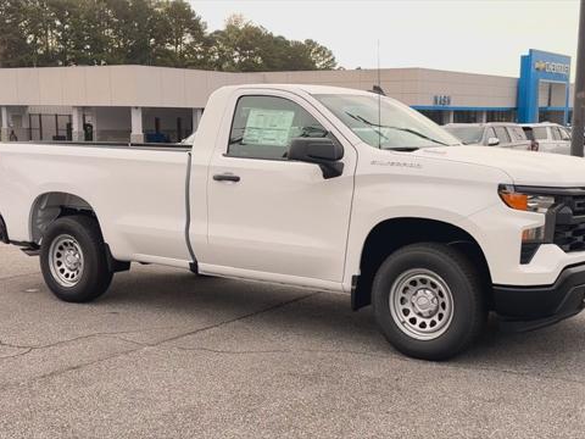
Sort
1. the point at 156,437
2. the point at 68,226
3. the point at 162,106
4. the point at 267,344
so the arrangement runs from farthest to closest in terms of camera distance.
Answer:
the point at 162,106 → the point at 68,226 → the point at 267,344 → the point at 156,437

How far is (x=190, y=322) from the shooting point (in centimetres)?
676

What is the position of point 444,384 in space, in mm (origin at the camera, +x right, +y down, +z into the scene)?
(1000, 1088, 5043)

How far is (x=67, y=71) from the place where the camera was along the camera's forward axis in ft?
177

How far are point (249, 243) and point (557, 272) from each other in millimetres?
2412

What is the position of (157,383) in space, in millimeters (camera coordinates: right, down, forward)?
(-887, 1080, 5091)

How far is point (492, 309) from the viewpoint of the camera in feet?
18.0

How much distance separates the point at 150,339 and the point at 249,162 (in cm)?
162

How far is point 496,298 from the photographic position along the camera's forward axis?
5212 mm

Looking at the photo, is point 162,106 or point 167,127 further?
point 167,127

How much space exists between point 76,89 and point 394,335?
52.0 metres

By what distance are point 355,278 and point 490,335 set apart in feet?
4.45

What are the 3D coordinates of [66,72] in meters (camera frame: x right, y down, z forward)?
(-15.74, -10.23, 53.98)

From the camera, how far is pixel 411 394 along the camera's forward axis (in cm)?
485

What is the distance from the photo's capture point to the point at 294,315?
23.0 feet

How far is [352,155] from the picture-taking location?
5736mm

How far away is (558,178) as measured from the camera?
203 inches

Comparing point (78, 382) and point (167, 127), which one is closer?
point (78, 382)

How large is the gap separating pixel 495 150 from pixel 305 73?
188 feet

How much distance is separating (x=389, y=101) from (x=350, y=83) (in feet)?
183

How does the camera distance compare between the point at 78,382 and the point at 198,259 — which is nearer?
the point at 78,382

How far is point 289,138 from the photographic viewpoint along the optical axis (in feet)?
20.3

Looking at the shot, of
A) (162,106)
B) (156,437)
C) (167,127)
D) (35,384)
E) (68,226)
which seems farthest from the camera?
(167,127)
